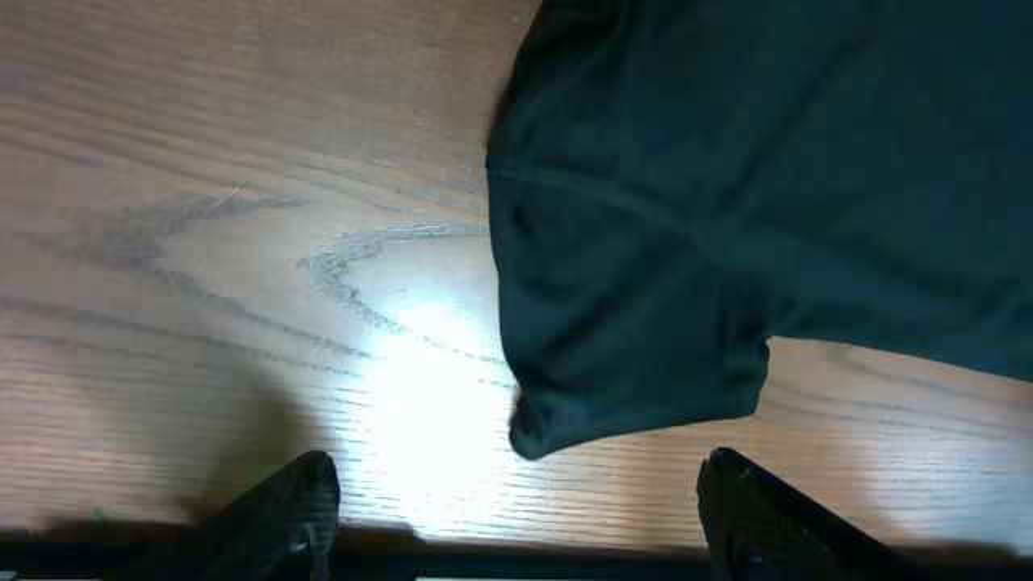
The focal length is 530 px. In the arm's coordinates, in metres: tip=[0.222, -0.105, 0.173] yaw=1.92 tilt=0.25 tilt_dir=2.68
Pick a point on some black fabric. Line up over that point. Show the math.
Black fabric: pixel (762, 168)
Spot straight below the gripper: (453, 255)
Offset right in the picture ≈ 0.166 m
Offset up in the picture ≈ 0.045 m
Picture right, in the arm's axes = (cos(yaw), sin(yaw)) = (cos(1.92), sin(1.92)) = (-0.342, 0.940)
Picture up, in the arm's axes = (-sin(yaw), cos(yaw)) = (-0.940, -0.342)
Move = offset right · picture right + offset up · picture up = 0.166 · (-0.342, 0.940) + 0.045 · (-0.940, -0.342) = (-0.099, 0.141) m
New position = tip + move = (0.222, -0.105) + (-0.099, 0.141) = (0.123, 0.036) m
Length of the move = √((-0.099)² + 0.141²) = 0.172 m
Already lined up (within 0.02 m)? 0.172 ≥ 0.02, so no
